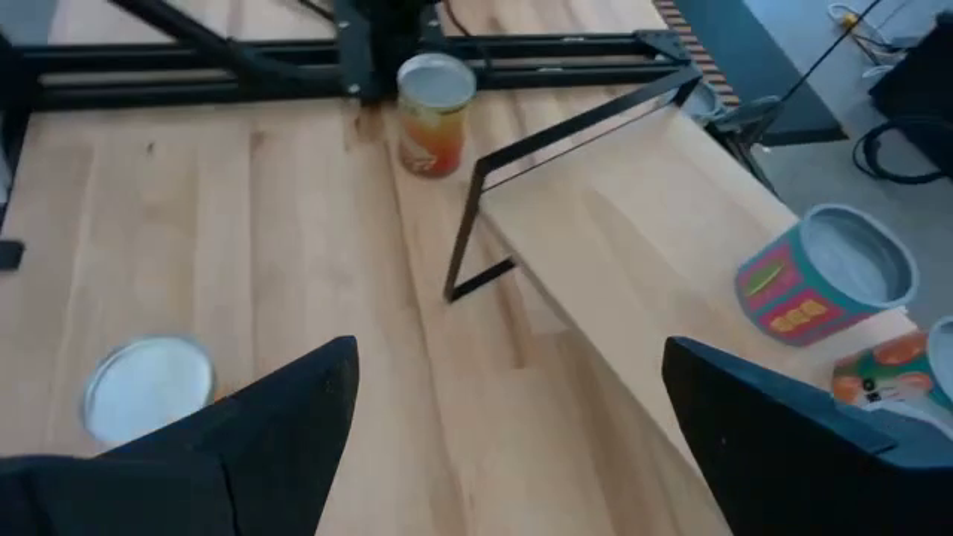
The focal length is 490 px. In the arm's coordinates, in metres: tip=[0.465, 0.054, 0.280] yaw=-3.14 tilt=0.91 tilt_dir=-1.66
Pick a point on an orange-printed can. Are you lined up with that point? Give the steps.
Orange-printed can: at (435, 76)
Spot straight below the gripper: (439, 497)
Error right in the image: about -0.023 m
Error up in the image: about 0.329 m
Image right, in the arm's axes = (cos(yaw), sin(yaw)) = (cos(-3.14), sin(-3.14)) = (-1.000, -0.002)
Image up, in the arm's axes = (-sin(yaw), cos(yaw)) = (0.002, -1.000)
Move = error right * image right + error up * image up = -0.023 * (-1.000, -0.002) + 0.329 * (0.002, -1.000) = (0.024, -0.329) m
Target = tip + move = (0.465, 0.054) + (0.024, -0.329) = (0.489, -0.275) m
Length of the move = sqrt(0.024^2 + (-0.329)^2) = 0.330 m
Lined up (within 0.02 m)? 0.330 >= 0.02, so no
